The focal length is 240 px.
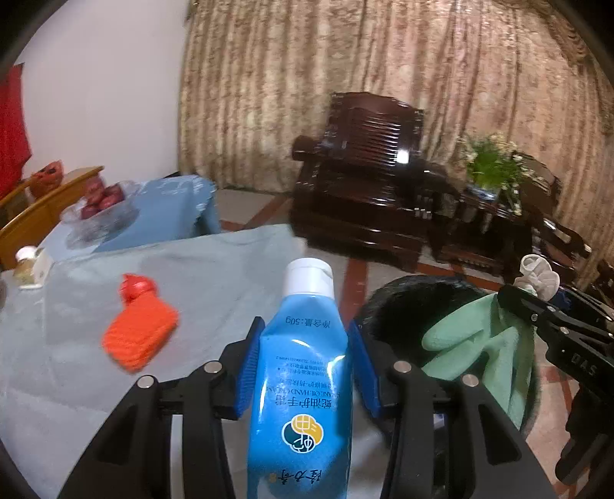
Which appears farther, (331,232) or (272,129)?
(272,129)

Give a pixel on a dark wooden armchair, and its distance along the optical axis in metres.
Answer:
(365, 173), 1.565 metres

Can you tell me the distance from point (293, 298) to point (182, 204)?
669 mm

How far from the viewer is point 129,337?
0.206 m

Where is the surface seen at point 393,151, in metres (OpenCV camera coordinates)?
(0.617, -0.789, 1.474)

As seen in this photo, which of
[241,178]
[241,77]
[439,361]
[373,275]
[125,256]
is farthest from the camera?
[241,178]

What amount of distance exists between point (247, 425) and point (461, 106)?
6.987 feet

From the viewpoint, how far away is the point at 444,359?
0.373 feet

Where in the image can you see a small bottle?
(25,265)

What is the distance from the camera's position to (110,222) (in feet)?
1.406

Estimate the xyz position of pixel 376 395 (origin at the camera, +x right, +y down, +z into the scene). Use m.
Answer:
(0.022, 0.043, 0.065)

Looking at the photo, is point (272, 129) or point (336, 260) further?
point (272, 129)

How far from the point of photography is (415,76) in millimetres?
1260

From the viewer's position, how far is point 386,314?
1.103 feet

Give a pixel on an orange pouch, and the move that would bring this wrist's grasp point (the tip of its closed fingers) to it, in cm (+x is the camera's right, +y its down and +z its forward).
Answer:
[138, 330], offset (-19.8, 4.7, 8.6)

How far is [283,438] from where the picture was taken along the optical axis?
0.072 metres

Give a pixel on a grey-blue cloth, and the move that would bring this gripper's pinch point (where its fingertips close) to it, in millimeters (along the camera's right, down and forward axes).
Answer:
[215,276], offset (-150, -9, 234)

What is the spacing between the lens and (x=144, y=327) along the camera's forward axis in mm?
223

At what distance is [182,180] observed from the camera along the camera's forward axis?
31.18 inches

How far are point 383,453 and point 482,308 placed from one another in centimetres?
16.6

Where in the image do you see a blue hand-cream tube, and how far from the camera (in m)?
(303, 384), 0.088 m

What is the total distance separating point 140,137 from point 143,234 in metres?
1.758

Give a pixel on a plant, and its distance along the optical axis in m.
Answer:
(491, 169), 1.043 m
